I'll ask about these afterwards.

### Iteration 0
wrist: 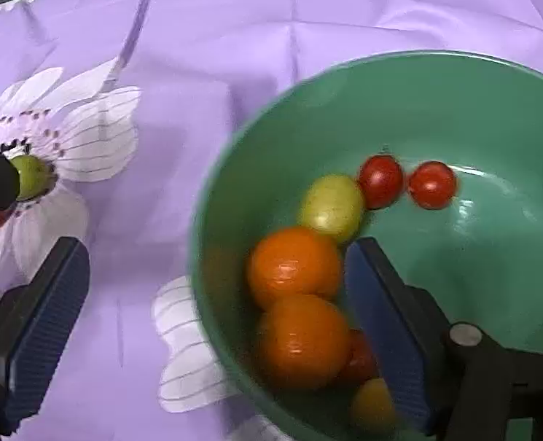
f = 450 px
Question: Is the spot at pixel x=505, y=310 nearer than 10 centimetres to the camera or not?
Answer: No.

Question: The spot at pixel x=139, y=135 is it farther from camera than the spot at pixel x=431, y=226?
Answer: Yes.


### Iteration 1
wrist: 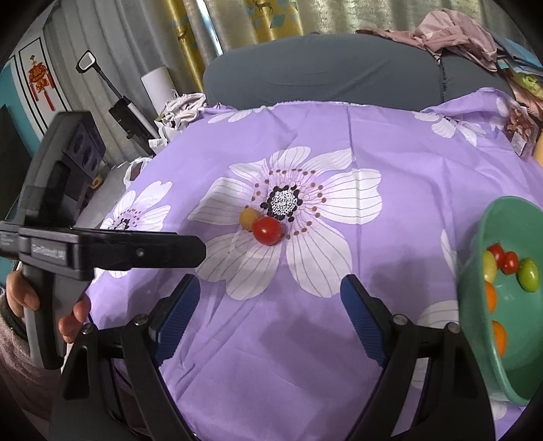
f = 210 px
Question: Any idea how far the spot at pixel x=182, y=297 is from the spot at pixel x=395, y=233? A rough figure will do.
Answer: Straight line: 19 centimetres.

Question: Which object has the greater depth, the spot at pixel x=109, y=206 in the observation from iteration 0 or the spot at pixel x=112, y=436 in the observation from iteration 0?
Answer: The spot at pixel x=109, y=206 in the observation from iteration 0 is further away.

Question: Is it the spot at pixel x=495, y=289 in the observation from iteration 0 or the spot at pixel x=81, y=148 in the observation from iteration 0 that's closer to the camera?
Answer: I'd say the spot at pixel x=495, y=289 in the observation from iteration 0.

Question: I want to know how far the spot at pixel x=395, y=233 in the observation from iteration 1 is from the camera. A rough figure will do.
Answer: Close to 18 centimetres.

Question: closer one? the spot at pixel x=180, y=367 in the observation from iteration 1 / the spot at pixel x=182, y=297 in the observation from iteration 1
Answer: The spot at pixel x=182, y=297 in the observation from iteration 1 is the nearer one.

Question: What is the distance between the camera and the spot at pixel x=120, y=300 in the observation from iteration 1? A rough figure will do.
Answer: 22 centimetres from the camera.

